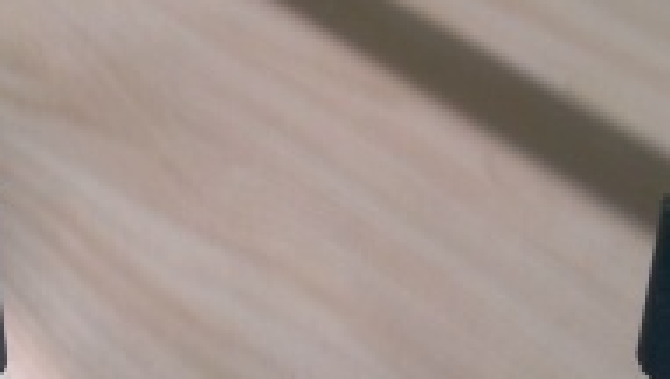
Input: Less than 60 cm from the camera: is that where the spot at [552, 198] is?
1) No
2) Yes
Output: 2
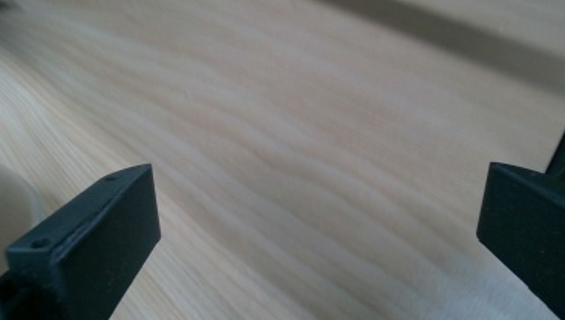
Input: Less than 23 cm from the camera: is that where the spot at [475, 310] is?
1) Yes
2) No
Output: 1
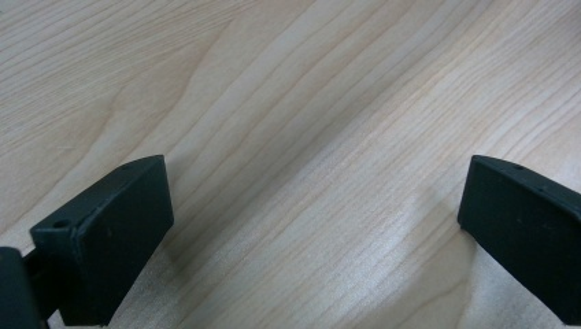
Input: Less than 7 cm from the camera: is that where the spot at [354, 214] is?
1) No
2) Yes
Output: 1
